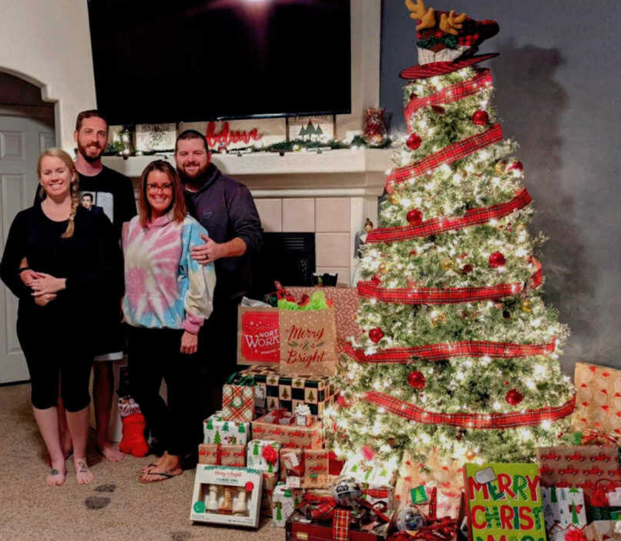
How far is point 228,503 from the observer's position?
2.74 m

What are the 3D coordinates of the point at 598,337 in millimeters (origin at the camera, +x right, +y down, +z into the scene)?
(1406, 327, 3450)

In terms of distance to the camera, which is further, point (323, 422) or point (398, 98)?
point (398, 98)

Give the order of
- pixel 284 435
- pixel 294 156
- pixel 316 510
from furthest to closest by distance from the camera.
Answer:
pixel 294 156 > pixel 284 435 > pixel 316 510

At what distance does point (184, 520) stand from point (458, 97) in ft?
6.55

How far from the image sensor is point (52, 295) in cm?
309

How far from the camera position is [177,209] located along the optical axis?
3141 millimetres

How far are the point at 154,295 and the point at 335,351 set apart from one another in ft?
2.71

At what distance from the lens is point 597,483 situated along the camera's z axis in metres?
2.62

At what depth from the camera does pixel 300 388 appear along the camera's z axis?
3.07m

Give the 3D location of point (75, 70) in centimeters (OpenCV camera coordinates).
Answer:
(-153, -130, 467)

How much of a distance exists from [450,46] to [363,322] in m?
1.18

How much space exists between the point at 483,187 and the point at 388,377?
84 cm

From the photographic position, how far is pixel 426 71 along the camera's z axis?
289cm

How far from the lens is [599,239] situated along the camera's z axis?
11.2 feet

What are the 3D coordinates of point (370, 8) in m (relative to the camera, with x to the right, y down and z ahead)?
(0.36, -1.57, 4.27)

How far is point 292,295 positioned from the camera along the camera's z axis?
11.7 ft

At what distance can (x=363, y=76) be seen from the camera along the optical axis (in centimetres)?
428

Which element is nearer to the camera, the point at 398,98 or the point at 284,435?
the point at 284,435

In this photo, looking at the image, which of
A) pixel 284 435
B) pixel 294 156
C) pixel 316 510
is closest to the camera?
pixel 316 510

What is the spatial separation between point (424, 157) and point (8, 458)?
2501 millimetres

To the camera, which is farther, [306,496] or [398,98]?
[398,98]

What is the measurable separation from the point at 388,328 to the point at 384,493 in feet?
2.12
